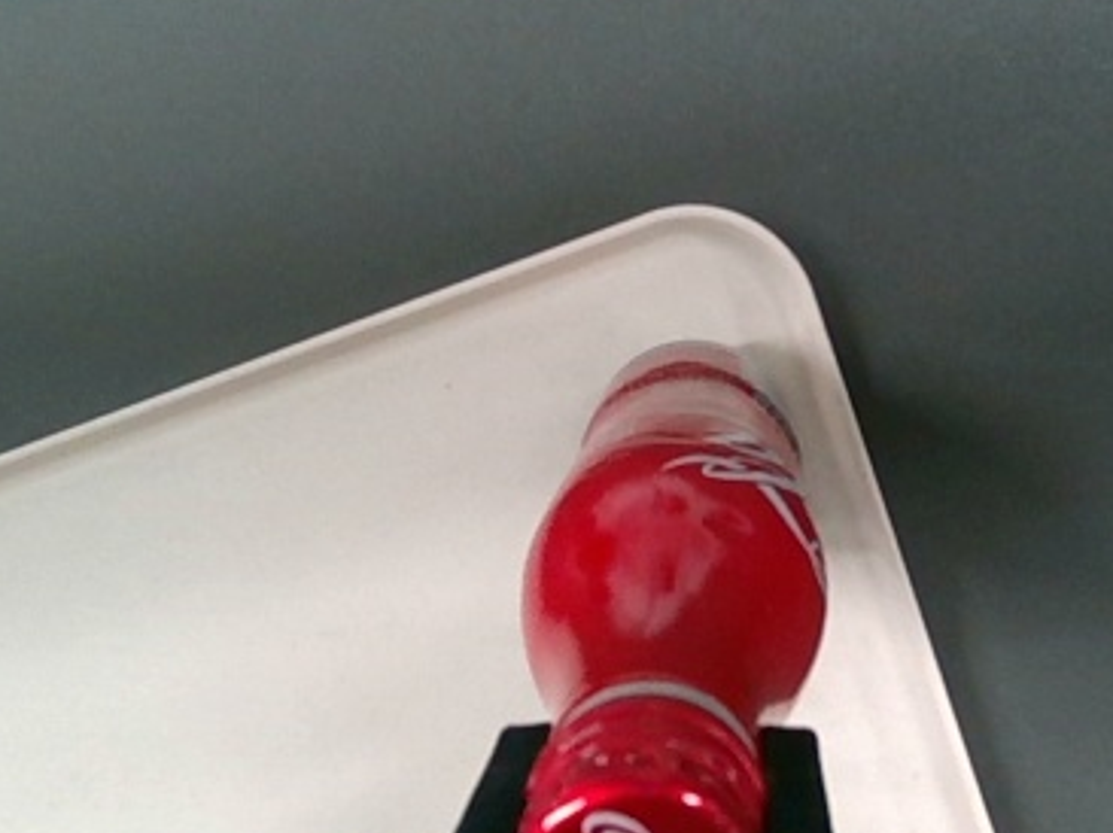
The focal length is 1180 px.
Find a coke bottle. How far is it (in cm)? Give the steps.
Pixel: (673, 603)
Endpoints: (531, 665), (808, 672)
Size in the image = sqrt((808 - 531)^2 + (672 - 665)^2) = 277 px
Real size: about 4.0 cm
Depth = focal length * real size / size in the image = 1180 * 4.0 / 277 = 17.0 cm
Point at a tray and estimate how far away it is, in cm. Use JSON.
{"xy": [187, 642], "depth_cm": 33.5}
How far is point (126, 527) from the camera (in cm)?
33.8
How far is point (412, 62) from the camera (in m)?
0.326
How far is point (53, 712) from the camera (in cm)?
34.1
